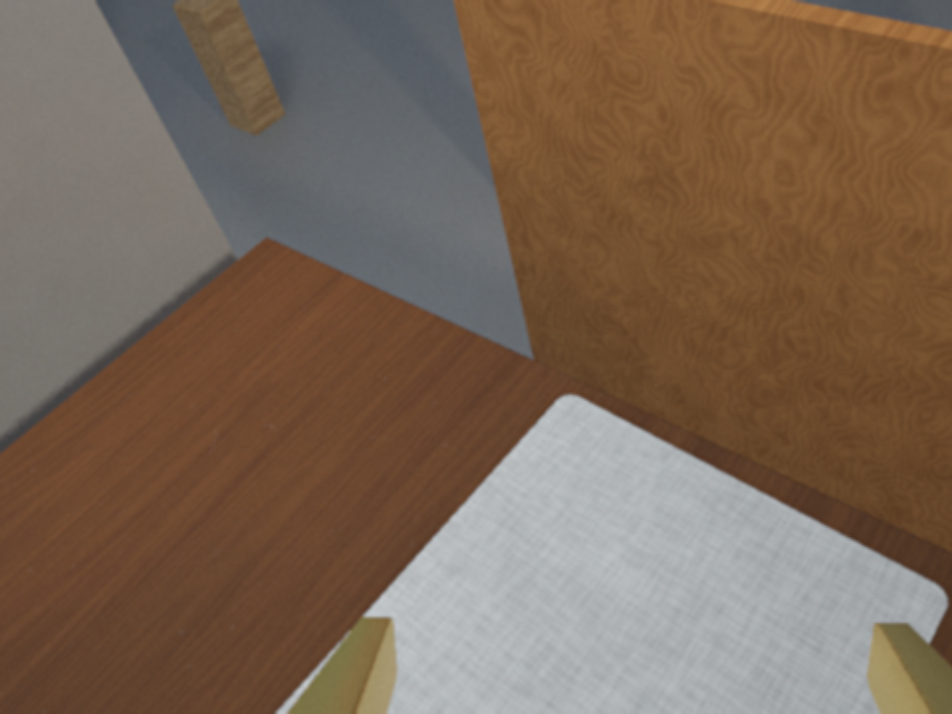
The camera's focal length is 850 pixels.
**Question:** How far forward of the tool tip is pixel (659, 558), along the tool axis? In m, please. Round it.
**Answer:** 0.25m or so.

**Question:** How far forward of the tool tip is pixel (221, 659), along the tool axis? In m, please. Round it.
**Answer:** 0.22m or so.

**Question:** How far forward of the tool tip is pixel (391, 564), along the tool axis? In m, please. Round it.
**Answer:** 0.26m or so.

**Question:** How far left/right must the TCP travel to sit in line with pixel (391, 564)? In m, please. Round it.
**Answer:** Around 0.11m to the left.

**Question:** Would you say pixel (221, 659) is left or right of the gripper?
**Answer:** It's left for pixel (221, 659).

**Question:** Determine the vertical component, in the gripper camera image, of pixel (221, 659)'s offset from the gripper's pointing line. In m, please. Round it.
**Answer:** It's 0.18m down.

